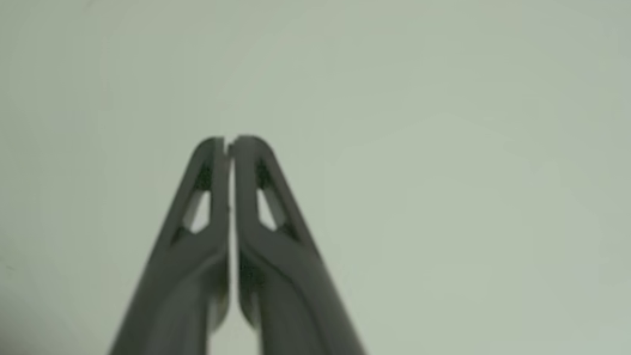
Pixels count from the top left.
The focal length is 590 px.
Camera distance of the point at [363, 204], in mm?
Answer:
740 mm
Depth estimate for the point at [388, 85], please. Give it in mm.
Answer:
650 mm
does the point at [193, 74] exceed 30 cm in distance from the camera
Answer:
Yes
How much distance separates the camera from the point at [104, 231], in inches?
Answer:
28.2 in
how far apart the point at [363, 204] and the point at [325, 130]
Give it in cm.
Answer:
11.8 cm
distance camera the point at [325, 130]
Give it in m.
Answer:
0.674 m
